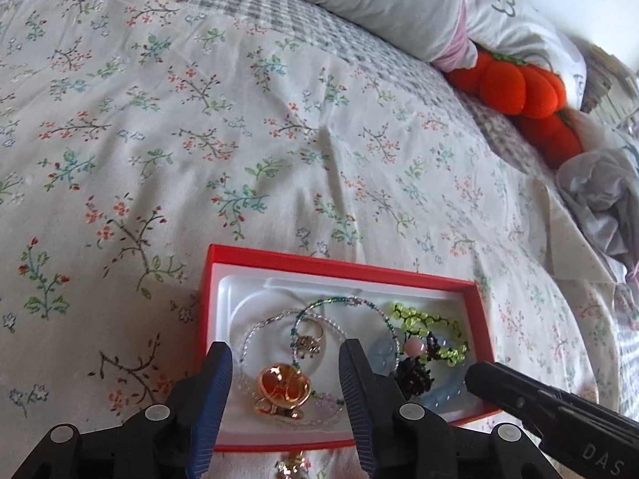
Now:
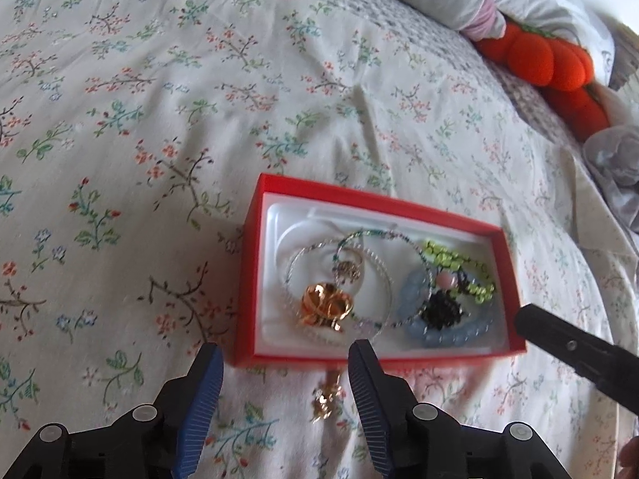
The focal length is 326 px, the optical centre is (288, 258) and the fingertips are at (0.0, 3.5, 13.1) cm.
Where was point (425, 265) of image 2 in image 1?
[392, 333]
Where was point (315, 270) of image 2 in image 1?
[271, 345]
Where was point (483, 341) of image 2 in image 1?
[455, 405]
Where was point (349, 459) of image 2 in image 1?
out of view
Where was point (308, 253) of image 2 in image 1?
[264, 327]
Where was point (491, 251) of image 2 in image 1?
[463, 307]
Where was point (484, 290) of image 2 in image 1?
[456, 352]
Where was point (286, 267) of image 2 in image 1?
[240, 344]
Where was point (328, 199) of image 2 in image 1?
[284, 268]
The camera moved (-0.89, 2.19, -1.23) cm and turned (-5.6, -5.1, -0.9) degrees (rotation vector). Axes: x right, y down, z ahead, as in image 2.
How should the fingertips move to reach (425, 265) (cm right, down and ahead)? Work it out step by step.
In image 1: (392, 333)
Lens distortion: too large to triangulate
Estimated depth ≈ 17.9 cm
Right of the camera ≈ 8.0 cm
Down from the camera ≈ 0.4 cm
Offset = (right, down, depth) - fingertips = (8.0, 0.4, 17.9) - (0.0, 3.5, 13.1) = (8.0, -3.1, 4.8) cm
Between the fingers? no
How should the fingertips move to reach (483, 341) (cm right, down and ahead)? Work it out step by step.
In image 1: (455, 405)
Lens distortion: too large to triangulate
Estimated depth ≈ 17.1 cm
Right of the camera ≈ 12.1 cm
Down from the camera ≈ 5.2 cm
Offset = (right, down, depth) - fingertips = (12.1, 5.2, 17.1) - (0.0, 3.5, 13.1) = (12.1, 1.7, 4.0) cm
Between the fingers? no
